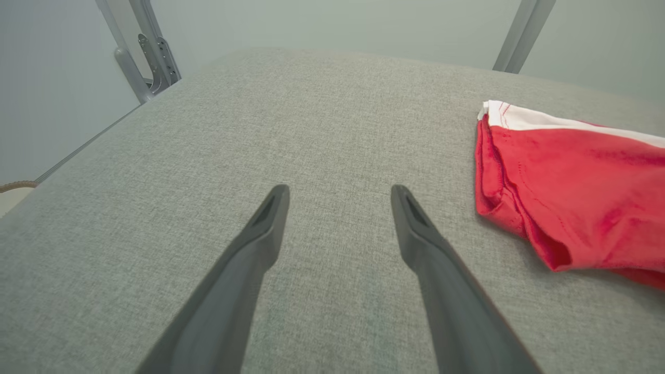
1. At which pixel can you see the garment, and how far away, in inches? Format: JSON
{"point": [581, 197], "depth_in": 6.2}
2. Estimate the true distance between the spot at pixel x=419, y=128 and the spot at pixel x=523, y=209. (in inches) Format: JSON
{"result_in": 4.2}
